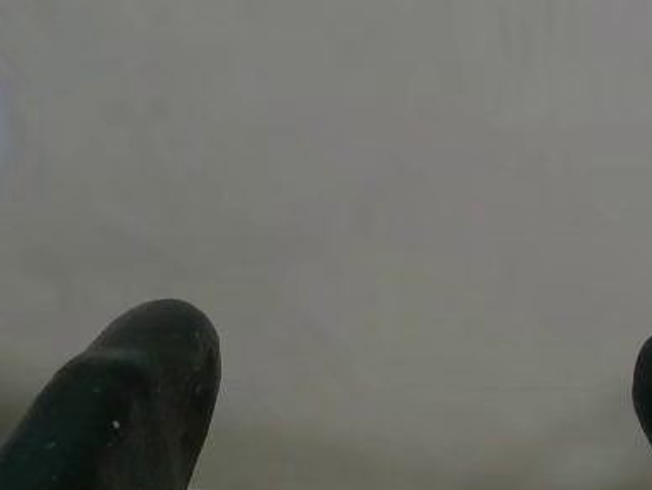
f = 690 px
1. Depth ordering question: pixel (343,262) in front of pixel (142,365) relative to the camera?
No.
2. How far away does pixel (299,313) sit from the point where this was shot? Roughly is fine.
432 mm.
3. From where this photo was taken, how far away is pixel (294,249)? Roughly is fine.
384 mm.
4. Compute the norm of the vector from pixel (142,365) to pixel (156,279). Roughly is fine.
368 mm.
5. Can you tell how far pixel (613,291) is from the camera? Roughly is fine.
352 mm.
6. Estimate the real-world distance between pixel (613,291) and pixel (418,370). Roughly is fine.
150 mm.
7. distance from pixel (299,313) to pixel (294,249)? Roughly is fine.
63 mm.
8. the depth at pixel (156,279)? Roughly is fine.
438 mm.
